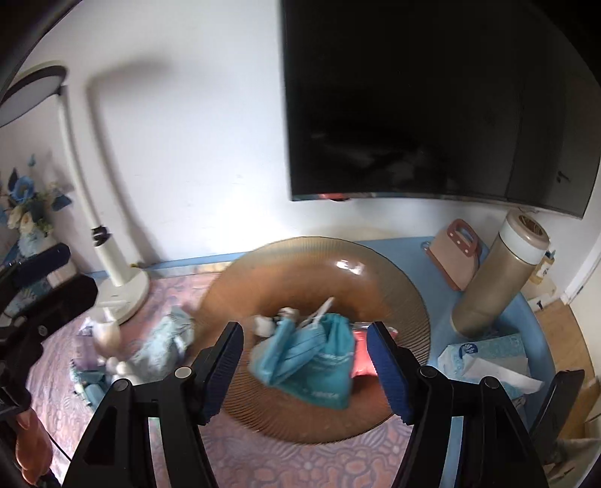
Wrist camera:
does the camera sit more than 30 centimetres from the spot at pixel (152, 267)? yes
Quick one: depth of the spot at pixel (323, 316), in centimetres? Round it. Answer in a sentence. In camera coordinates, the spot at pixel (323, 316) has a depth of 30 centimetres.
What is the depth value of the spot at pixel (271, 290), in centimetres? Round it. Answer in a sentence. Along the camera's viewing axis, the spot at pixel (271, 290) is 34 centimetres out.
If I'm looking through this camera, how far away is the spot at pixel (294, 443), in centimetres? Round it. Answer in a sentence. From the look of it, the spot at pixel (294, 443) is 15 centimetres from the camera.
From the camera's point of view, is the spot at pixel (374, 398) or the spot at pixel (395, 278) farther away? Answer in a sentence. Seen from the camera, of the spot at pixel (395, 278) and the spot at pixel (374, 398) the further one is the spot at pixel (395, 278).
